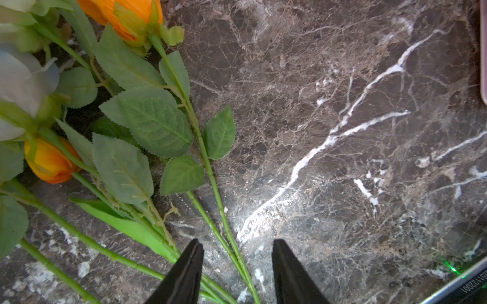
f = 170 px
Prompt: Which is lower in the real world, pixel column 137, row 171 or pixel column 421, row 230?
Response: pixel column 421, row 230

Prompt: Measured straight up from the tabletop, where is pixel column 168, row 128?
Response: about 30 millimetres

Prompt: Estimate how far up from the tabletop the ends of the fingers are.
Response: about 88 millimetres

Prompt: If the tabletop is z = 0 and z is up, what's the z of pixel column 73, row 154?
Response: about 29 millimetres

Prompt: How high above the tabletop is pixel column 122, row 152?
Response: about 37 millimetres

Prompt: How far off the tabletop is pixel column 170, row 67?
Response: about 19 millimetres

